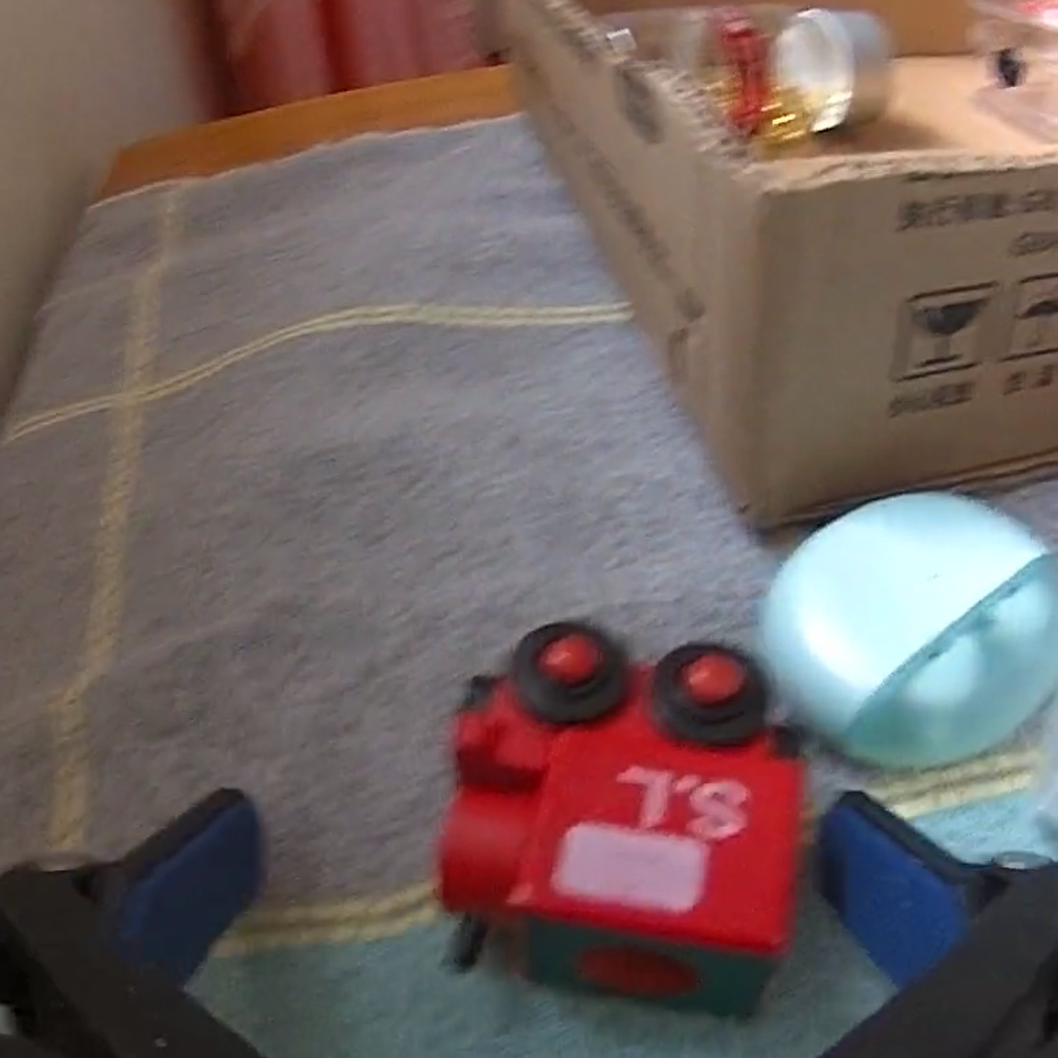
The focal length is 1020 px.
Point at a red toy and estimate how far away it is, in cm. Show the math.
Pixel: (627, 808)
Edges: (458, 786), (800, 842)
Size in the image = √((800 - 458)² + (842 - 786)²) = 347 px
Actual size ≈ 4.6 cm
Distance = focal length × actual size / size in the image = 1020 × 4.6 / 347 = 13.5 cm
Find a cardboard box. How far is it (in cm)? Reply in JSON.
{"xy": [930, 299], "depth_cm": 16.8}
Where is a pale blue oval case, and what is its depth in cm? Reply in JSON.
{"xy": [914, 624], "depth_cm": 16.0}
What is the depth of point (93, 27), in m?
0.393
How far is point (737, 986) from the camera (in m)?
0.124
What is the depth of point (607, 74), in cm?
21.4
